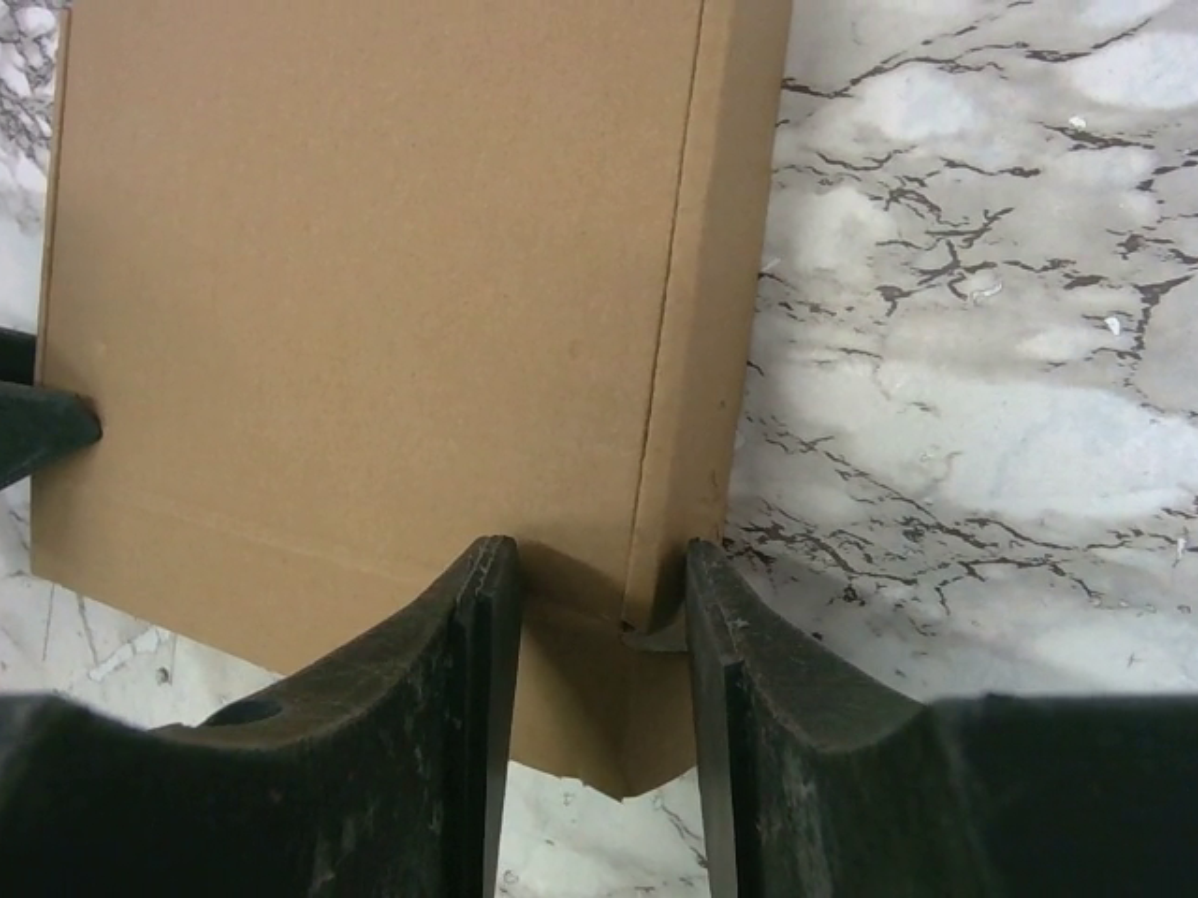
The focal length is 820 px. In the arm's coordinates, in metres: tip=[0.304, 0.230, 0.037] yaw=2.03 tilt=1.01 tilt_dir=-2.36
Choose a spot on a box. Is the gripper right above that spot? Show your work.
Box: pixel (409, 204)
Going straight down, the gripper lands at: (603, 556)
Error right in the picture ≈ -0.037 m
Error up in the picture ≈ 0.069 m
Picture right, in the arm's axes = (cos(yaw), sin(yaw)) = (cos(2.03), sin(2.03)) = (-0.443, 0.896)
Picture up, in the arm's axes = (-sin(yaw), cos(yaw)) = (-0.896, -0.443)
Move = error right * picture right + error up * picture up = -0.037 * (-0.443, 0.896) + 0.069 * (-0.896, -0.443) = (-0.045, -0.064) m
Goal = tip + move = (0.304, 0.230) + (-0.045, -0.064) = (0.259, 0.166) m
Length of the move = sqrt((-0.045)^2 + (-0.064)^2) = 0.078 m
Lined up (within 0.02 m)? 0.078 >= 0.02, so no
